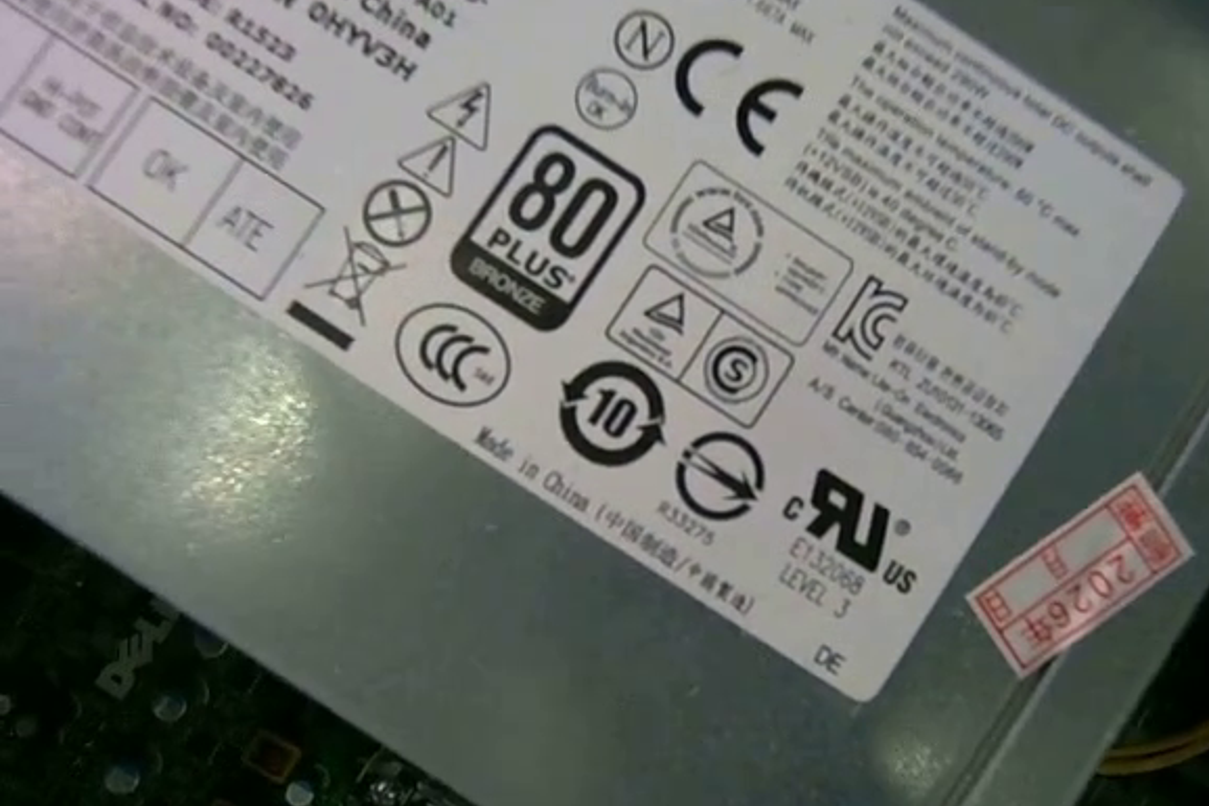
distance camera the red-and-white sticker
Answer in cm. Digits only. 5.6
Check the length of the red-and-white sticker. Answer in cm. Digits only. 1.5
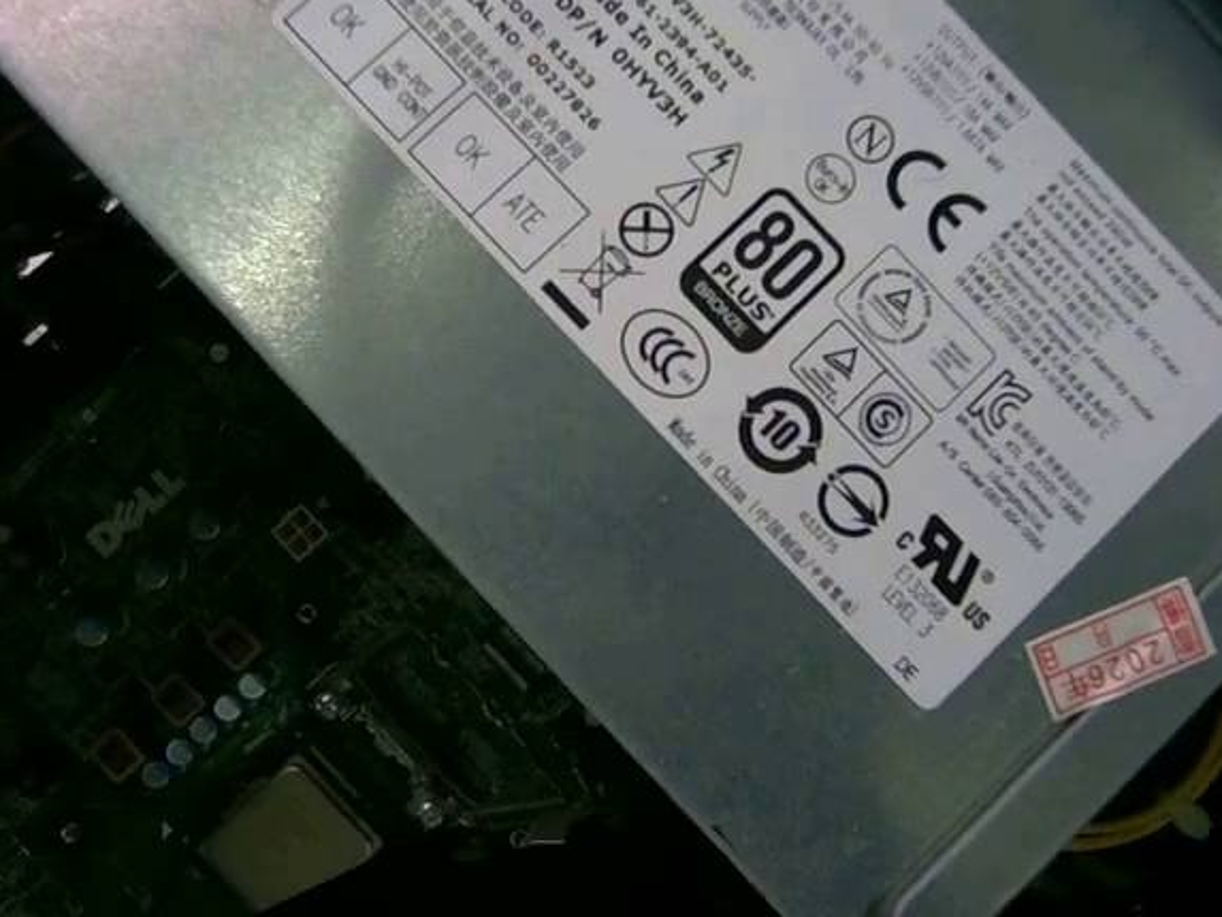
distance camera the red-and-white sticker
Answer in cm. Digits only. 6.9
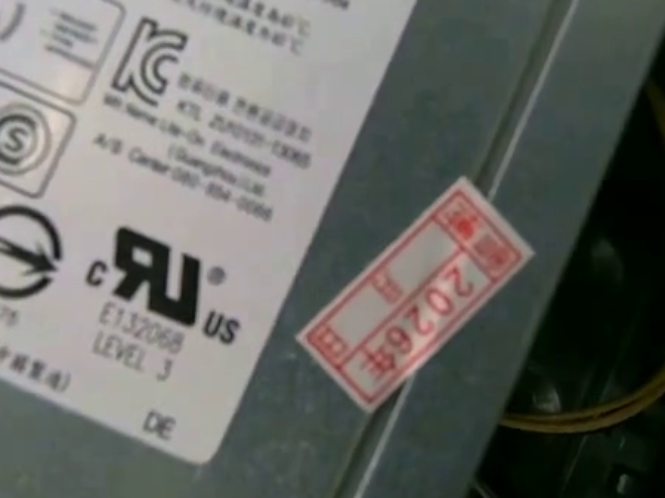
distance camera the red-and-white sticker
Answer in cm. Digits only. 3.8
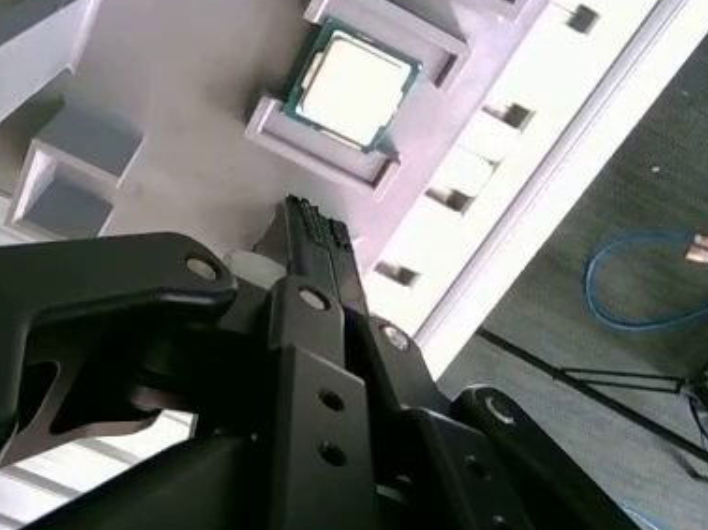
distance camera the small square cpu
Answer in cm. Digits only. 26.0
